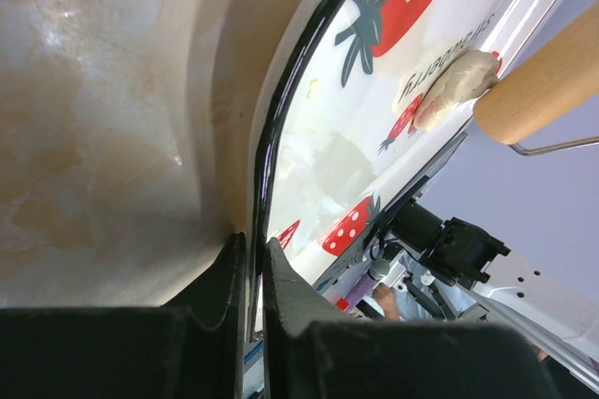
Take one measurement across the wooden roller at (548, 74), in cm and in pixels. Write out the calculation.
True size ≈ 3.8 cm
Opposite edges: (532, 55), (574, 106)
Size in the image = √((574 - 532)² + (106 - 55)²) = 66 px
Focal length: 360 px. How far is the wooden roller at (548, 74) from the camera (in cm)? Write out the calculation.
Distance = focal length · true size / size in the image = 360 · 3.8 / 66 = 20.7 cm
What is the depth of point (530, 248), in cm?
74.9
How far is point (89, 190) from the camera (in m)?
0.073
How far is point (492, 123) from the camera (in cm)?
22.7
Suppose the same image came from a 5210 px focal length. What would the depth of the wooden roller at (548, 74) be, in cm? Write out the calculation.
Distance = focal length · true size / size in the image = 5210 · 3.8 / 66 = 300.0 cm
